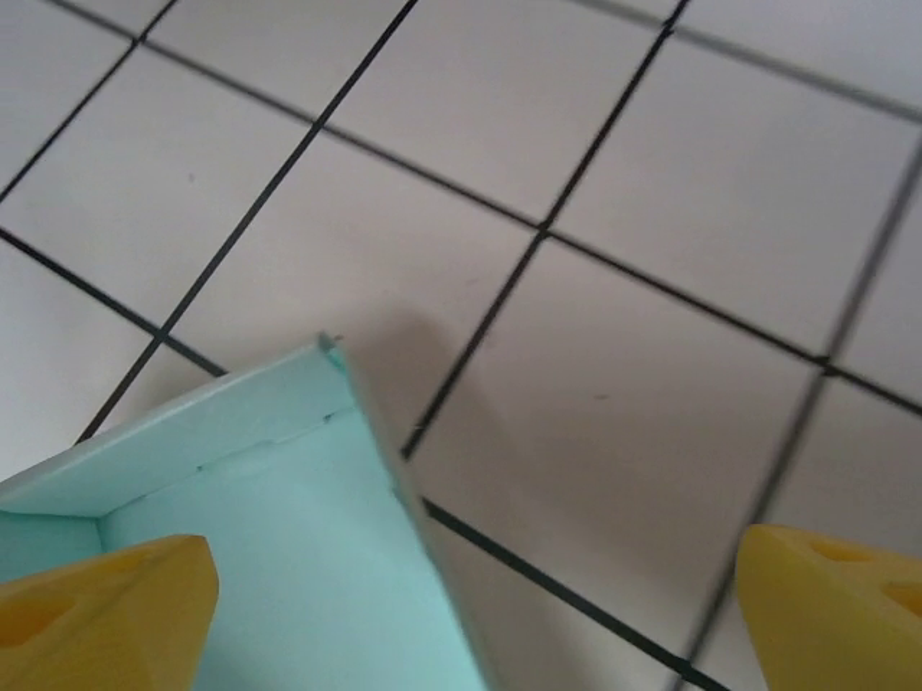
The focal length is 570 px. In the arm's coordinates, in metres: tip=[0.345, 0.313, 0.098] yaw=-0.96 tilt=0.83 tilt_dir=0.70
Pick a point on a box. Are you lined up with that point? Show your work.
Box: pixel (245, 547)
Spot straight below the gripper: (498, 563)
Gap right in the picture: about -0.079 m
Gap up in the picture: about 0.005 m
Picture right, in the arm's axes = (cos(yaw), sin(yaw)) = (cos(-0.96), sin(-0.96)) = (0.574, -0.819)
Picture up, in the arm's axes = (-sin(yaw), cos(yaw)) = (0.819, 0.574)
Move = gap right * picture right + gap up * picture up = -0.079 * (0.574, -0.819) + 0.005 * (0.819, 0.574) = (-0.041, 0.068) m
Target = tip + move = (0.345, 0.313) + (-0.041, 0.068) = (0.304, 0.381) m
Distance to move = sqrt((-0.041)^2 + 0.068^2) = 0.079 m
Lined up (within 0.02 m)? 0.079 >= 0.02, so no
